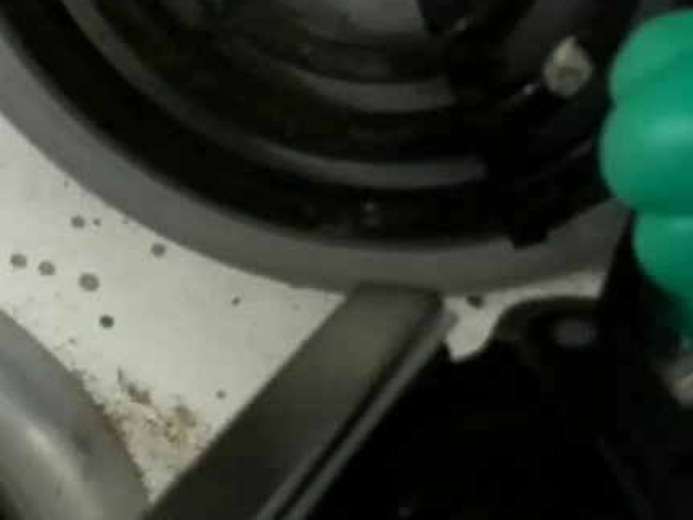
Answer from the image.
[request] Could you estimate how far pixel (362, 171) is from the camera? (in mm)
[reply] roughly 171 millimetres
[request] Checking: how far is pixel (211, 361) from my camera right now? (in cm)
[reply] roughly 20.8 centimetres
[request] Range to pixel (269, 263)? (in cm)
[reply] roughly 18.4 centimetres
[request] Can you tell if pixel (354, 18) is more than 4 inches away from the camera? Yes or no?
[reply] yes
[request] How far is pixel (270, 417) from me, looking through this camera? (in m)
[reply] roughly 0.117 metres
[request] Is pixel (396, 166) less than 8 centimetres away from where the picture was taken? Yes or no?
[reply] no
